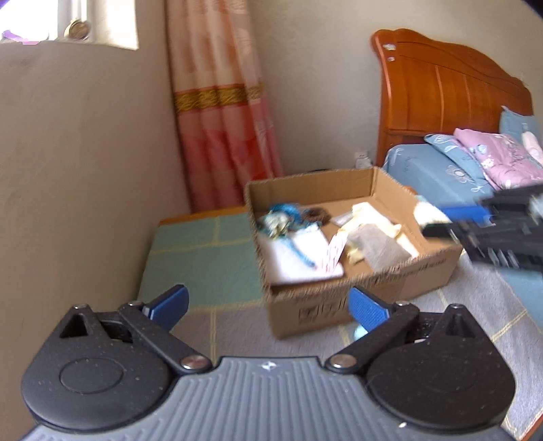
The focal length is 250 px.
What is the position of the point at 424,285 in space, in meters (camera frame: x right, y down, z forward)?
(0.191, 0.071, 0.261)

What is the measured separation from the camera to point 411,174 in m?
0.936

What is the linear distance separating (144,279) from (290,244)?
0.732 feet

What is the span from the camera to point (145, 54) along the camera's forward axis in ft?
1.399

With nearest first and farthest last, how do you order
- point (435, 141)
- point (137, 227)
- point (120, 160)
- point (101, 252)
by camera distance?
point (101, 252) < point (120, 160) < point (137, 227) < point (435, 141)

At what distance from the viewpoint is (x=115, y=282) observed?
0.933 feet

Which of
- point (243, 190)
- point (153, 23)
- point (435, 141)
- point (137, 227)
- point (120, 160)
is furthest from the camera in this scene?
point (435, 141)

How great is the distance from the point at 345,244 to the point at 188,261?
0.233 meters

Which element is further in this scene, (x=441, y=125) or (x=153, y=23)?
(x=441, y=125)

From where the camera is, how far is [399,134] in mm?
1049

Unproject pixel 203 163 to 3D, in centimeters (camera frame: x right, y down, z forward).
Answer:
(-21.0, -20.9, 78.4)

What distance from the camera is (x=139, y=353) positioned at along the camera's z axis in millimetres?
58

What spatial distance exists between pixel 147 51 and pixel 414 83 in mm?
1162

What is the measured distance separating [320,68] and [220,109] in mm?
640

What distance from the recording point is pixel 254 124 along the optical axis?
78.5 cm

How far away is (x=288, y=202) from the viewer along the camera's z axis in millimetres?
442

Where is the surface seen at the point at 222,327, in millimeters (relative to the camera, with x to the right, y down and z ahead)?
(-53, 117, 276)

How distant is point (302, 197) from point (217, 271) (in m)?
0.198

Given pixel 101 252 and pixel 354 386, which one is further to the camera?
pixel 101 252

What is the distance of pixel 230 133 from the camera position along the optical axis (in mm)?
757

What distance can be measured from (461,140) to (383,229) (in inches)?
38.02

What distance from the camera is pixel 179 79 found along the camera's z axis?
0.642 meters
